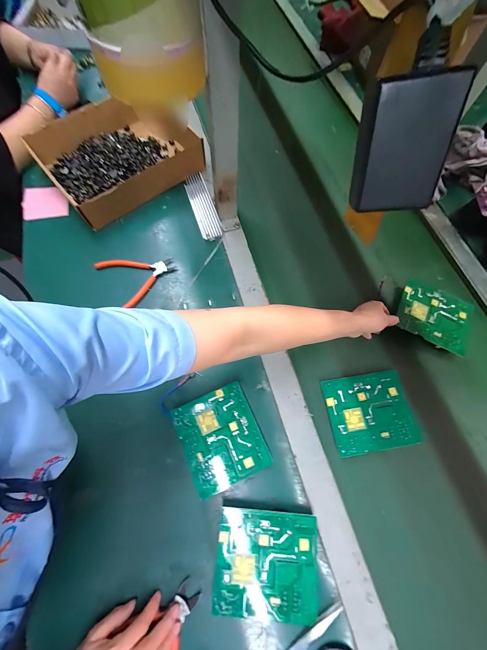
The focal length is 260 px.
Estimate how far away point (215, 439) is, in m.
0.385
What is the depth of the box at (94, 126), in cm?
55.5
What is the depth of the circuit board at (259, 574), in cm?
34.5
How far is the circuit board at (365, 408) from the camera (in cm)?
41.3
